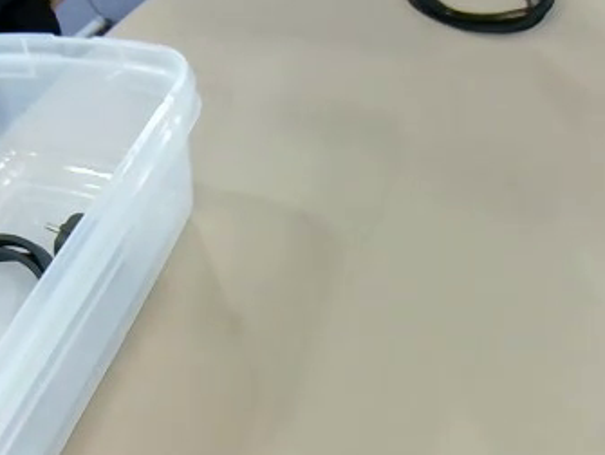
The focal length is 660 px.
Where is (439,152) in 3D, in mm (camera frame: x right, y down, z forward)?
(103, -58, 486)

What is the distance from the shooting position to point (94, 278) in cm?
30.4

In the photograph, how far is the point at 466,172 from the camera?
47.2 cm

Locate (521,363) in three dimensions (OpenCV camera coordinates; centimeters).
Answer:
(13.0, 7.9, 36.8)

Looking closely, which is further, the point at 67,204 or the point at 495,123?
the point at 495,123

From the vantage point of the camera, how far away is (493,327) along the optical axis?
385 millimetres

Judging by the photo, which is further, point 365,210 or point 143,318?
point 365,210

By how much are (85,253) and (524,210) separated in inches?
11.83

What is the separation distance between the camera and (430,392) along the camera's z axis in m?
0.358

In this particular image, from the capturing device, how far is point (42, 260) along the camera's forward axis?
0.389 m

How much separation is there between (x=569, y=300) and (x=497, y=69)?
24.8cm

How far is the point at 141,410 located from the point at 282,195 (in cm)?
18.2

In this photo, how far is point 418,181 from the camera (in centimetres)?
46.7

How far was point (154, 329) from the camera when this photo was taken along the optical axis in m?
0.394

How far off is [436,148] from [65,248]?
0.299m

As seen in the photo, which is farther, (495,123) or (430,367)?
(495,123)

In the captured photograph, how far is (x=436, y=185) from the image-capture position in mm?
465
